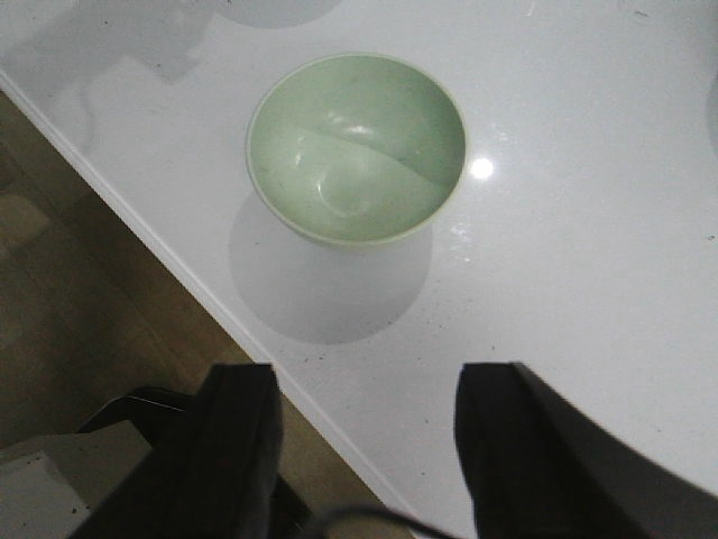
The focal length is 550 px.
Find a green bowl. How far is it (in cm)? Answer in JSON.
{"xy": [357, 139], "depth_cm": 38.0}
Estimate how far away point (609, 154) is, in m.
0.406
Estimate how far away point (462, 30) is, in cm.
44.7
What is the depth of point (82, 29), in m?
0.441
